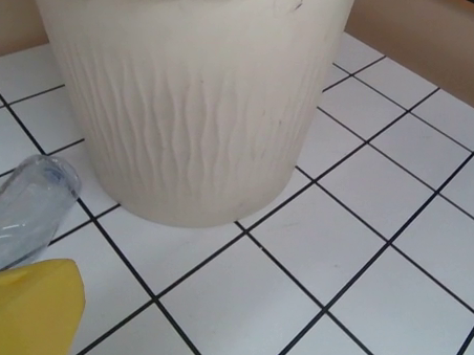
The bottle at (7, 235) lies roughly 358 mm from the fingertips.
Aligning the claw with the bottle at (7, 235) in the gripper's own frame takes 239 mm to the left and 167 mm down.
